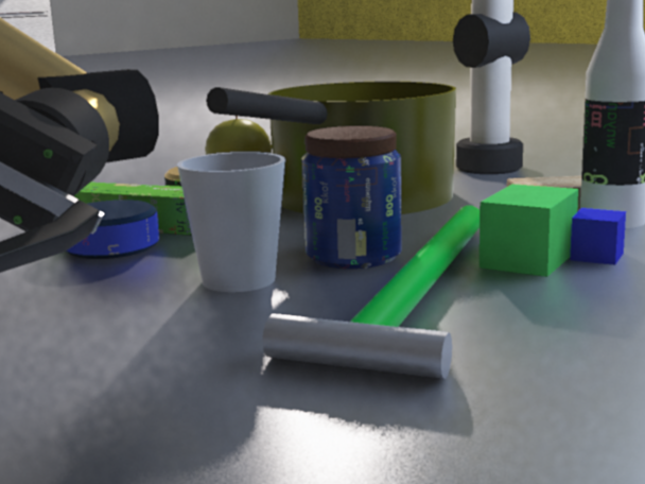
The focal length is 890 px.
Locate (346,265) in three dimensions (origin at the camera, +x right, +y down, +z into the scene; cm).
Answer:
(1.9, 1.9, 71.5)

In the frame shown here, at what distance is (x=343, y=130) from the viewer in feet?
2.425

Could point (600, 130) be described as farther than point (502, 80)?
No

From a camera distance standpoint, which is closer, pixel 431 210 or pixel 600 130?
pixel 600 130

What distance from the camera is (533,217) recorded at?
675 millimetres

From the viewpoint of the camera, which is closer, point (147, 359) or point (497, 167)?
point (147, 359)

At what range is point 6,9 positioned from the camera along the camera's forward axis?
188.7 centimetres

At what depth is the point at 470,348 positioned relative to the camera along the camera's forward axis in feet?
1.807

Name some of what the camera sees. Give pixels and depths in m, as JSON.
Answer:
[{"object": "block", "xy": [526, 228], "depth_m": 0.680}, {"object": "hammer", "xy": [384, 310], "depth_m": 0.554}, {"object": "jar", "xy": [352, 196], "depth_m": 0.697}, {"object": "can", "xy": [120, 230], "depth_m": 0.766}]

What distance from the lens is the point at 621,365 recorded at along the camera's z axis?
51.8 cm

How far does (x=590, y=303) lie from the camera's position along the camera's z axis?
623 mm

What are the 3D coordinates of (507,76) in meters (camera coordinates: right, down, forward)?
(0.220, -0.196, 1.056)

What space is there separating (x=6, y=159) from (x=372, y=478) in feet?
0.884

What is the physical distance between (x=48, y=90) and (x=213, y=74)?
2.093 meters

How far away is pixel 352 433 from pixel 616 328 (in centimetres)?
21.9

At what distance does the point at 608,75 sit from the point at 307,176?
28.6 cm

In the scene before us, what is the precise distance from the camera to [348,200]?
27.49 inches

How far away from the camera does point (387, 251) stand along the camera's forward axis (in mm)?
720
